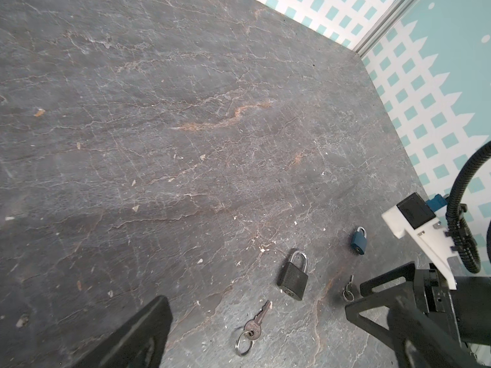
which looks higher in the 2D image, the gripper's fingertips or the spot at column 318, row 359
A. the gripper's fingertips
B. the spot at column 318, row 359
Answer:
A
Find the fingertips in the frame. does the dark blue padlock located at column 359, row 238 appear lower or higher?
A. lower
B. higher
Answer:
B
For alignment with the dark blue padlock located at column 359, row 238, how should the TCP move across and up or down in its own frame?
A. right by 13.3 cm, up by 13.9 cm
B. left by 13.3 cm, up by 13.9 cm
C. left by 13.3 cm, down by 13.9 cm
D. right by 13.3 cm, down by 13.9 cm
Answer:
D
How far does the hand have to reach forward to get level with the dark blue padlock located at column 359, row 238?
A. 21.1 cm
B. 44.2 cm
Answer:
A
